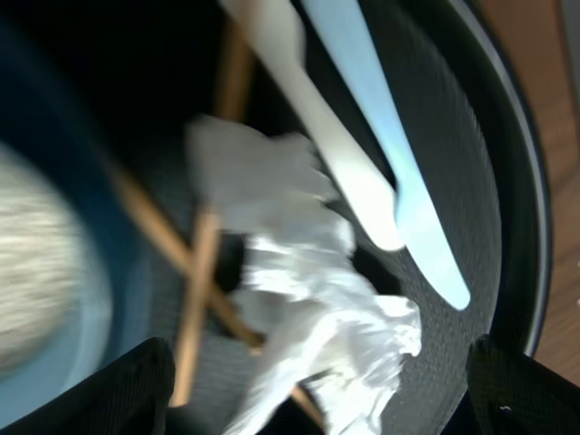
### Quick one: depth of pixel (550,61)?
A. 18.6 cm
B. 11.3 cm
A. 18.6 cm

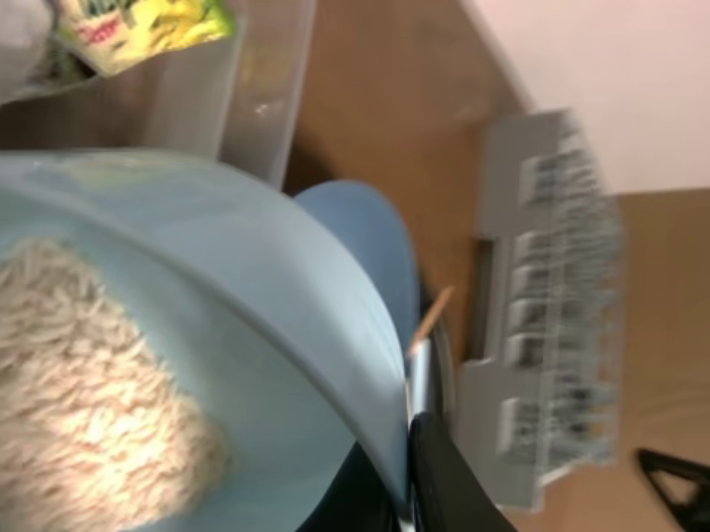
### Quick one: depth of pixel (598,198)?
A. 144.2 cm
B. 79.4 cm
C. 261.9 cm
B. 79.4 cm

